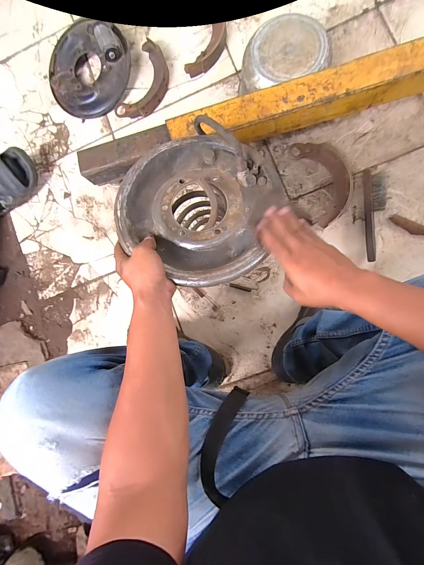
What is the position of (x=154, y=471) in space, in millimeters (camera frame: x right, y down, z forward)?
(-55, 180, 247)

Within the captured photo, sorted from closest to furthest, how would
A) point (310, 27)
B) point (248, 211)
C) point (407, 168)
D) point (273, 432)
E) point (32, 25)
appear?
point (273, 432) < point (248, 211) < point (310, 27) < point (407, 168) < point (32, 25)

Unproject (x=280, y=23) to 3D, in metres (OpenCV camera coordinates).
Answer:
(0.153, -0.585, 0.583)

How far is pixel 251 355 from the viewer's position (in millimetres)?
687

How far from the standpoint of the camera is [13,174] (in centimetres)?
73.1

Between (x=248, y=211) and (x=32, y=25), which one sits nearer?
(x=248, y=211)

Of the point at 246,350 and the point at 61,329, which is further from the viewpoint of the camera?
the point at 61,329

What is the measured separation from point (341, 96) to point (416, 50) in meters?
0.156

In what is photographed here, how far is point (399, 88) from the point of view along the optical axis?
53.0 centimetres

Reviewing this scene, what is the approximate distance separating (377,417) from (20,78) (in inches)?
48.80

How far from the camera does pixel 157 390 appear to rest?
28.4 cm

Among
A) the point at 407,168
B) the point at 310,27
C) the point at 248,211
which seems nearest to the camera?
the point at 248,211

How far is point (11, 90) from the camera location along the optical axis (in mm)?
813

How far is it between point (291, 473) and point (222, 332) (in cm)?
42.1

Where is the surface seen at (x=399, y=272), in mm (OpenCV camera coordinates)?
(464, -25, 640)

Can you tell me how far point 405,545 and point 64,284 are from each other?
86.7 cm

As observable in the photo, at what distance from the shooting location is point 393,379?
1.016ft

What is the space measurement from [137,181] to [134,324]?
25.0 cm

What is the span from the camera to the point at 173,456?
0.262 metres

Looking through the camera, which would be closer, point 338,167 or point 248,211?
point 248,211

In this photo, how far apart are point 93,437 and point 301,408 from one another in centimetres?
26.1

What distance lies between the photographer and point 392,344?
32.5 cm

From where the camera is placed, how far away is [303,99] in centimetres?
53.7
